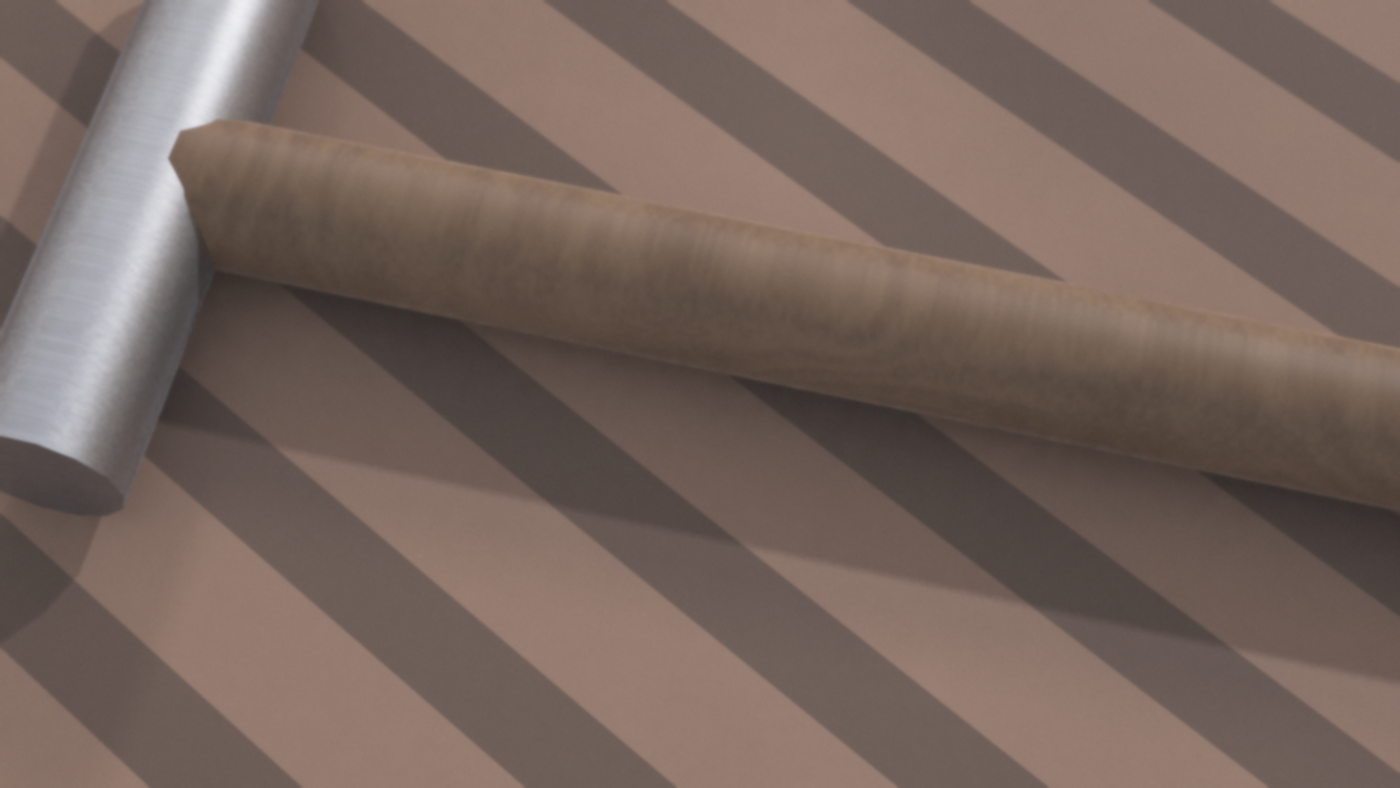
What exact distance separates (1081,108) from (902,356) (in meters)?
0.075

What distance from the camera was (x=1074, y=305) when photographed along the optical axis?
0.317m

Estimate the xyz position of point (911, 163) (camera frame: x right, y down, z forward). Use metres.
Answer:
(0.037, -0.040, 0.359)

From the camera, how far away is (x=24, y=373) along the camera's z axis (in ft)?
1.007

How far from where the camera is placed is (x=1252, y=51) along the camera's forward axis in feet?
1.217

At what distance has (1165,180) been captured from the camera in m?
0.358

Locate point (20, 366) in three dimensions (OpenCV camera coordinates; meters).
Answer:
(-0.102, -0.004, 0.308)

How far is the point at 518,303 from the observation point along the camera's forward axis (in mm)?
324

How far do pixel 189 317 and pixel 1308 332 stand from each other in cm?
17.6

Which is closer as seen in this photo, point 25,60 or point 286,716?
point 286,716

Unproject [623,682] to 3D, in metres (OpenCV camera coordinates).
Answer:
(-0.012, 0.044, 0.314)

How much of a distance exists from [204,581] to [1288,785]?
0.169 meters

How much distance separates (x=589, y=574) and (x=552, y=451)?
2.2 cm

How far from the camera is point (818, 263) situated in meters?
0.319

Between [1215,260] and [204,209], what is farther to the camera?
[1215,260]

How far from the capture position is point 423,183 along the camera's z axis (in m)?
0.325

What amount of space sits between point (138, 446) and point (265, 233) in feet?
0.128

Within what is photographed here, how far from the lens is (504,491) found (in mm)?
329

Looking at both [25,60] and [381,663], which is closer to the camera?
[381,663]

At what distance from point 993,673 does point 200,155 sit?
0.488ft

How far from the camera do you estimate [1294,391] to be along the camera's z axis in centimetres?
31.1
